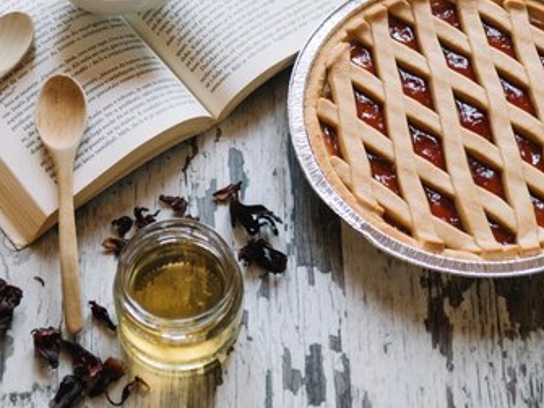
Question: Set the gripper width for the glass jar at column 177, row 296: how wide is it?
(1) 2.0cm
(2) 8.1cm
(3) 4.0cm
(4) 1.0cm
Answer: (2) 8.1cm

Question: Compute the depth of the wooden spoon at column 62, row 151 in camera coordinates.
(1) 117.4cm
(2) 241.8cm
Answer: (1) 117.4cm

